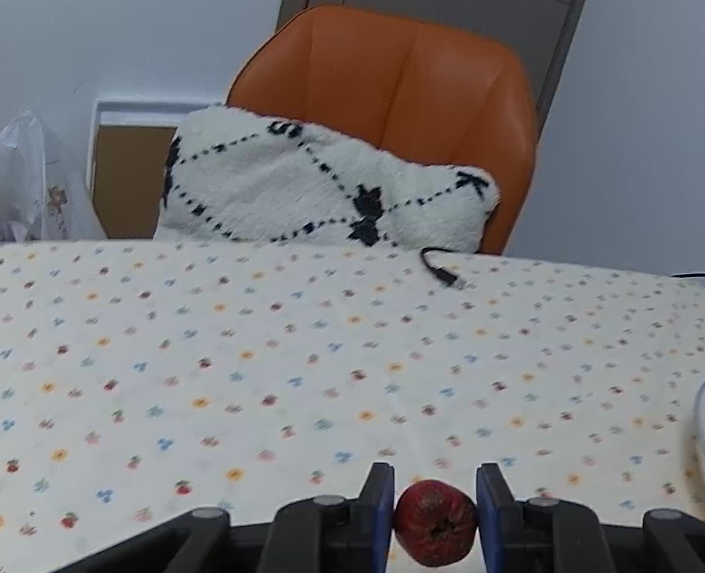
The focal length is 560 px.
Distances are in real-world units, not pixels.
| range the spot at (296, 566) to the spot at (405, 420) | 22.5 cm |
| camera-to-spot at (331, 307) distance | 37.8 cm |
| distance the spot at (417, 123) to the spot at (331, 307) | 56.1 cm |
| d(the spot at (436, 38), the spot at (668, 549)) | 89.7 cm |
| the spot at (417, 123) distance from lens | 85.5 cm |
